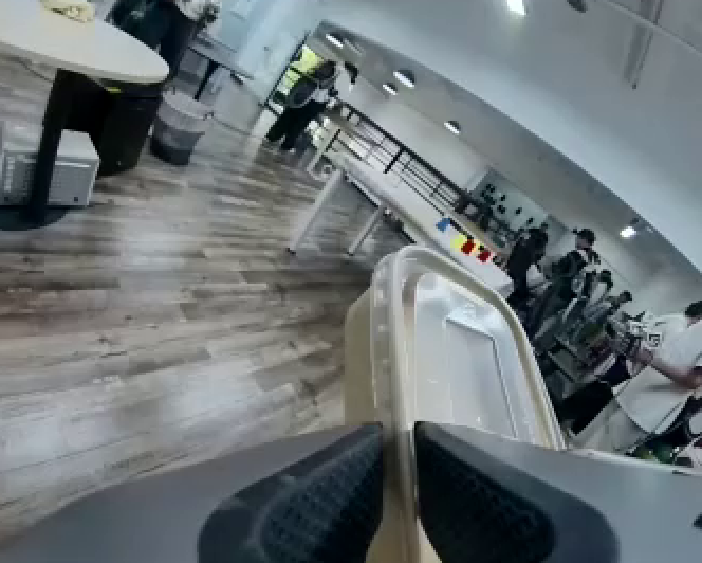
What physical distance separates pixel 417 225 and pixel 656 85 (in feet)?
12.386

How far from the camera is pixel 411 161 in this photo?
4.820m

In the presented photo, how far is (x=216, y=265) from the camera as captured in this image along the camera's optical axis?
172.3 centimetres

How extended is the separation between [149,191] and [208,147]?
4.187 ft

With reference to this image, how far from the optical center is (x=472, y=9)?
3.540 metres

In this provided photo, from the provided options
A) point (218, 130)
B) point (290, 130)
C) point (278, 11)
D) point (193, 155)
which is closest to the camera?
point (193, 155)

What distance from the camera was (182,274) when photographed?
1518 mm

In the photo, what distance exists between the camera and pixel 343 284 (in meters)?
2.391

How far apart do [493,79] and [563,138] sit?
126.4cm

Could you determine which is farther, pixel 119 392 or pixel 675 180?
pixel 675 180

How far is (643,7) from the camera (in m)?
1.637

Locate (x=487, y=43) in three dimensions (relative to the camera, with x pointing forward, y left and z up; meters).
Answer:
(3.561, -1.789, 3.312)

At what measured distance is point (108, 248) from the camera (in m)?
1.336

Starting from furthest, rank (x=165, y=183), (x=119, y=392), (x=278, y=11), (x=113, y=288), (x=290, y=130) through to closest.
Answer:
1. (x=278, y=11)
2. (x=290, y=130)
3. (x=165, y=183)
4. (x=113, y=288)
5. (x=119, y=392)

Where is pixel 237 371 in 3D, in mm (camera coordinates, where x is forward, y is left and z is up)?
(1291, 465, -365)

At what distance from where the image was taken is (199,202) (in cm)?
209.8

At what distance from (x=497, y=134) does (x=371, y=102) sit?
2.301m

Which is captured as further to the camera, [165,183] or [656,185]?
[656,185]

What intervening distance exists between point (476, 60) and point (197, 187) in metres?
3.990

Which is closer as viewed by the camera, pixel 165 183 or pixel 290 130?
pixel 165 183

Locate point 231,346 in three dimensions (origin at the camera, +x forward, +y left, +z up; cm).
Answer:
(137.4, 51.8, -27.8)

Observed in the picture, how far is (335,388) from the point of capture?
1521mm

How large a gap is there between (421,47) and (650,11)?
124.98 inches
